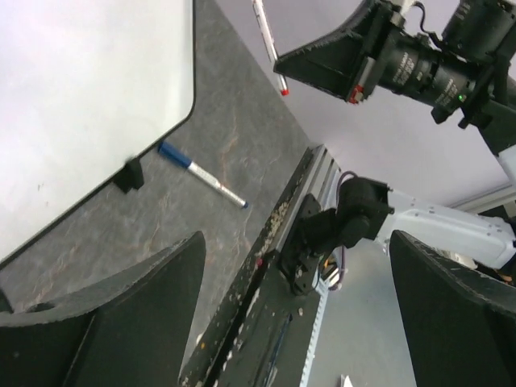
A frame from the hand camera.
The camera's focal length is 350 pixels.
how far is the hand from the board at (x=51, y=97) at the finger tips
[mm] Approximately 191 mm.
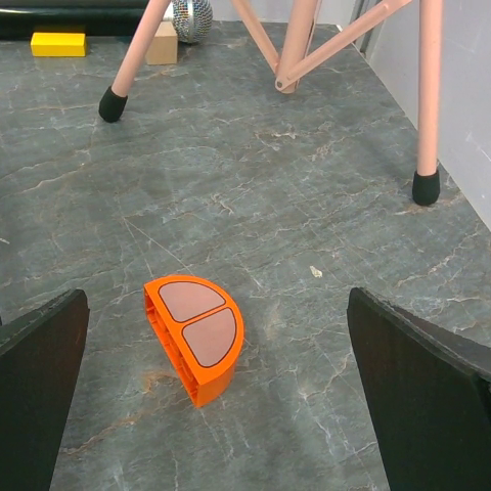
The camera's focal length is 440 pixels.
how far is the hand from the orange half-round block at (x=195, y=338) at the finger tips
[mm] Approximately 74 mm.
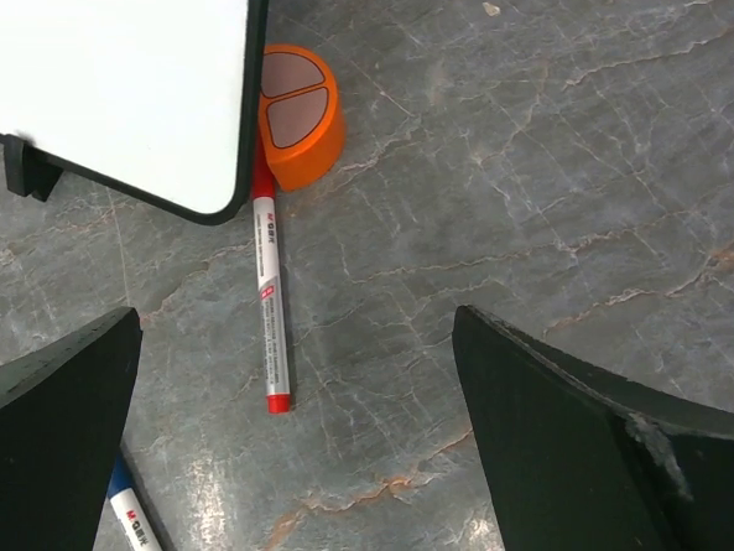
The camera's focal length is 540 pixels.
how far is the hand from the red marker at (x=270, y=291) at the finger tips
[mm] Approximately 93 mm.
